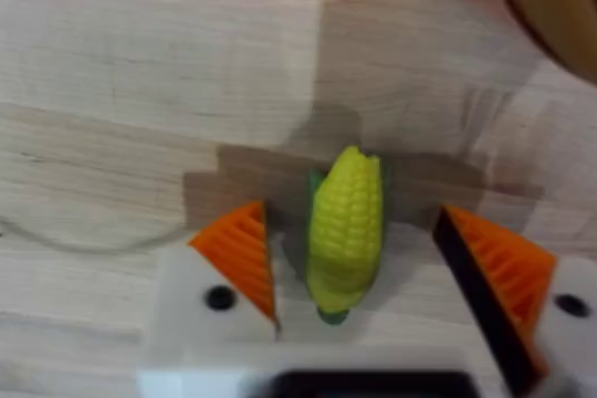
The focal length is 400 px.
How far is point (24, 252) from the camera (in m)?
0.216
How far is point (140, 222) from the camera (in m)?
0.204
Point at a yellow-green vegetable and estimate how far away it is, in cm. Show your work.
Position in the image: (346, 210)
Edge pixels: (308, 232), (381, 236)
Apparent span = sqrt((381 - 308)^2 + (236 - 232)^2) = 73 px
Real span ≈ 3.1 cm
Depth = focal length * real span / apparent span = 400 * 3.1 / 73 = 17.0 cm
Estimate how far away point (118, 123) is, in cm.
17.4
